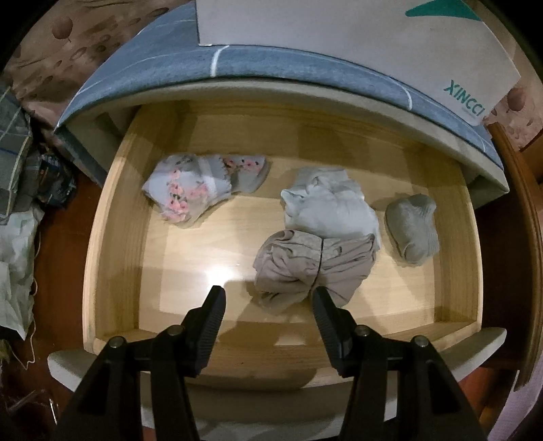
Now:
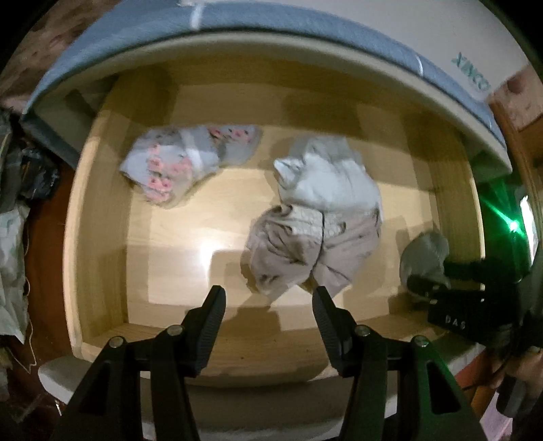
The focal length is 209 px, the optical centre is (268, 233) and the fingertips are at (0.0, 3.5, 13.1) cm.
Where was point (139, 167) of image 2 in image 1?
[160, 189]
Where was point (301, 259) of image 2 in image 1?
[301, 278]
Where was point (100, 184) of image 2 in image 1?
[123, 200]
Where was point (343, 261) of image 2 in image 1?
[340, 281]
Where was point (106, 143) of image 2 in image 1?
[130, 164]
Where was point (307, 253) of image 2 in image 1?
[306, 273]
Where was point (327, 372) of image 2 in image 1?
[321, 381]
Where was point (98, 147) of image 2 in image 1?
[123, 166]
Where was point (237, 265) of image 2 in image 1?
[243, 283]
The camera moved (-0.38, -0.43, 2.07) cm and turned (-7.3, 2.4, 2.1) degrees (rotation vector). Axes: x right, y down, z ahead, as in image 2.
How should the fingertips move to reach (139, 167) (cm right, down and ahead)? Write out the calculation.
Same point in image 1: (160, 189)
Lens distortion: too large to triangulate
Depth ≈ 14.8 cm
Right of the camera ≈ -11.0 cm
Down from the camera ≈ -5.7 cm
Offset = (right, down, depth) − fingertips = (-11.0, -5.7, 14.8) − (0.0, 3.5, 13.1) = (-11.0, -9.2, 1.7) cm
Between the fingers? no
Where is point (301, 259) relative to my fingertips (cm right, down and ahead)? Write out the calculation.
Same point in image 1: (301, 278)
Lens distortion: small
Without the rotation = (301, 278) rotated by (7.3, -2.4, -2.1) degrees = (293, 250)
Parallax in y = 250 − 259 = -9 px, too small to triangulate
Depth ≈ 15.2 cm
Right of the camera = (x − centre x) × depth ÷ focal length = (301 − 268) × 15.2 ÷ 209 = 2.4 cm
Down from the camera = (y − centre y) × depth ÷ focal length = (259 − 233) × 15.2 ÷ 209 = 1.9 cm
Offset = (right, down, depth) − fingertips = (2.4, 1.9, 15.2) − (0.0, 3.5, 13.1) = (2.4, -1.6, 2.1) cm
Between the fingers? no
